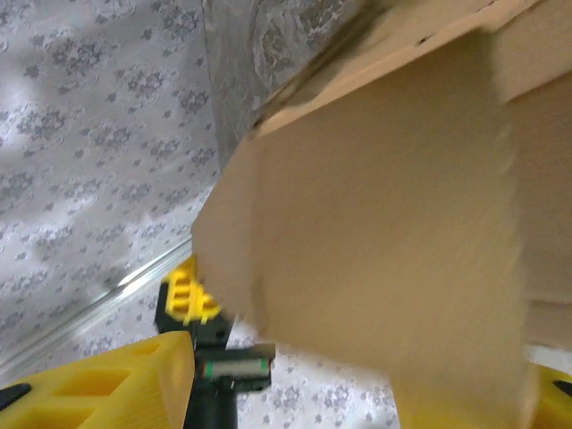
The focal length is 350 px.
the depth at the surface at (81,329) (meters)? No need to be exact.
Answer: 0.63
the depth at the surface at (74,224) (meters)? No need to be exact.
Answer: 0.51
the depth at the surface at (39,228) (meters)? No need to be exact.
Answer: 0.48
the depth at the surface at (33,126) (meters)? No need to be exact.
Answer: 0.39
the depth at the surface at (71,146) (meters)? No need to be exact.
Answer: 0.43
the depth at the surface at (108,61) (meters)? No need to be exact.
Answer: 0.40
